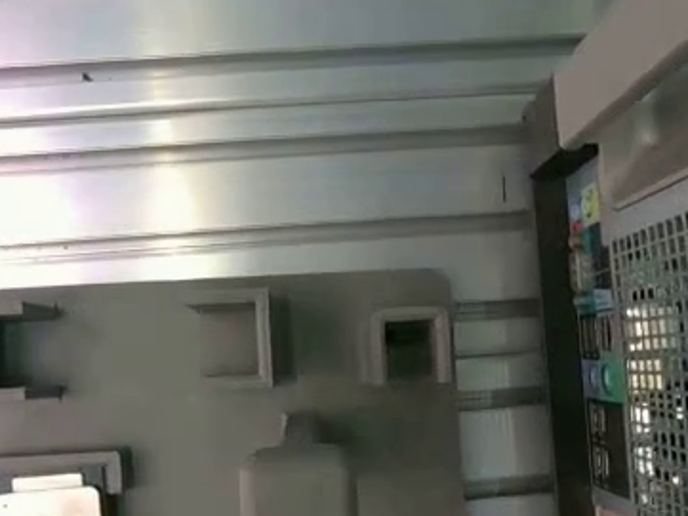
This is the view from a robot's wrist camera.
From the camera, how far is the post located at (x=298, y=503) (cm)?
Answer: 18.2 centimeters
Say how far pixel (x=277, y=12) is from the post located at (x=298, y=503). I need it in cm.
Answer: 24.0 centimeters
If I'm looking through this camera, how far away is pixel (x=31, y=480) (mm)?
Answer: 300 millimeters
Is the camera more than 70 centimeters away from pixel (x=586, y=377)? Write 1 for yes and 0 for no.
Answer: 0
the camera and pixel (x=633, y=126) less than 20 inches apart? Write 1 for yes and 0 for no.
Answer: 1
